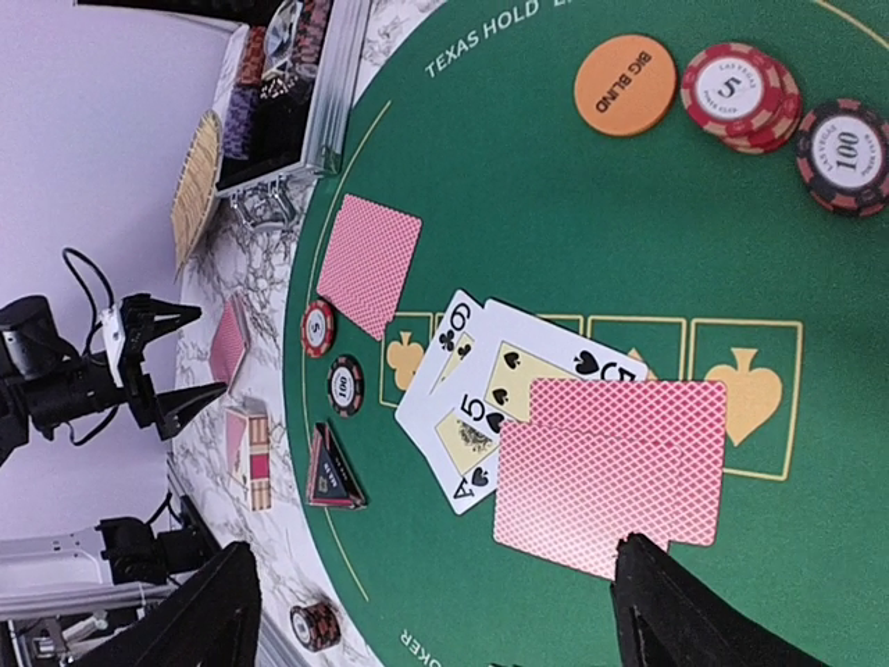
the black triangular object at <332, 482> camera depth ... 31.2 cm
